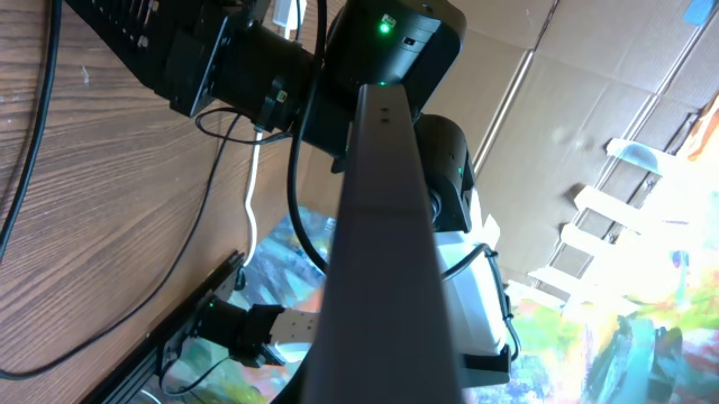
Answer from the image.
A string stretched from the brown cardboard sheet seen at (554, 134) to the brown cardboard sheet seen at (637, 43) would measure 0.24 m.
